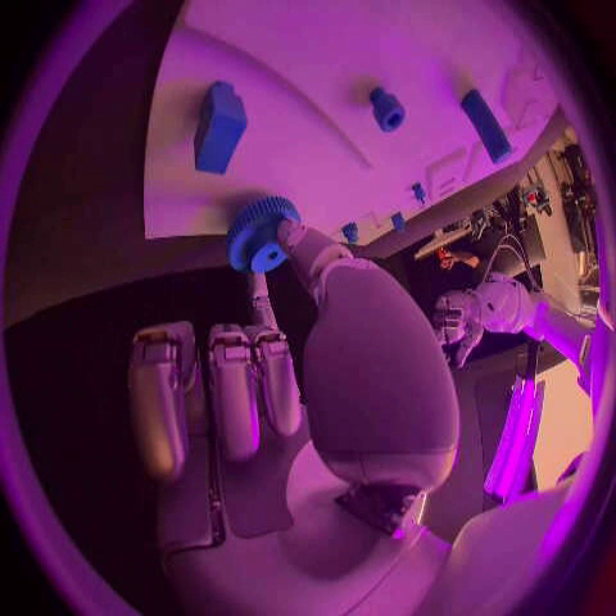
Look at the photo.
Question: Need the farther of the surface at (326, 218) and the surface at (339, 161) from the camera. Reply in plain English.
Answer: The surface at (326, 218) sits farther back.

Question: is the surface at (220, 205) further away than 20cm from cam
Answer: no

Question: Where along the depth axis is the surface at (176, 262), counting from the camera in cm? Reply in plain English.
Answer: Looks like 14.8cm.

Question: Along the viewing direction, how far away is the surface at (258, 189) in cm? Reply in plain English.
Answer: 11.0cm from the camera.

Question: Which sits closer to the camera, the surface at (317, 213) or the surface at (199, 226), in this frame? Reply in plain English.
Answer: I'd say the surface at (199, 226).

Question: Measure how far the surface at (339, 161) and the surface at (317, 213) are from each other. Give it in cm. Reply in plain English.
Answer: Around 6.8cm.

